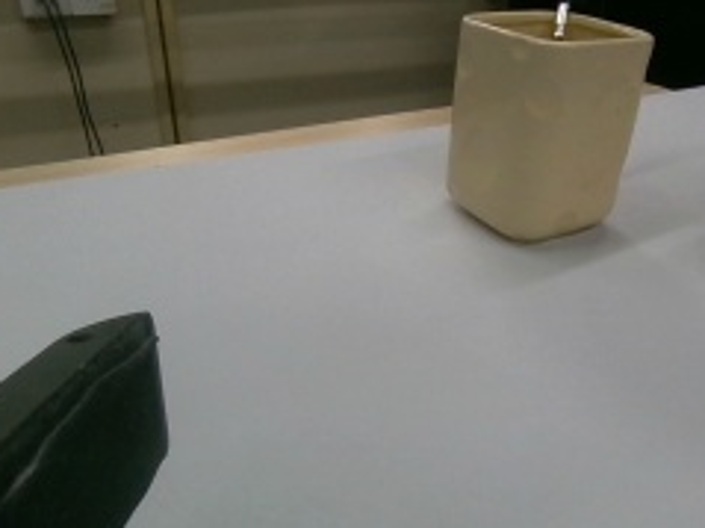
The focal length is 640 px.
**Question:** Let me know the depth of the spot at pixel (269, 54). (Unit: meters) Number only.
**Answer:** 1.592

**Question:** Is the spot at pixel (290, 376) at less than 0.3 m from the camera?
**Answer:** Yep.

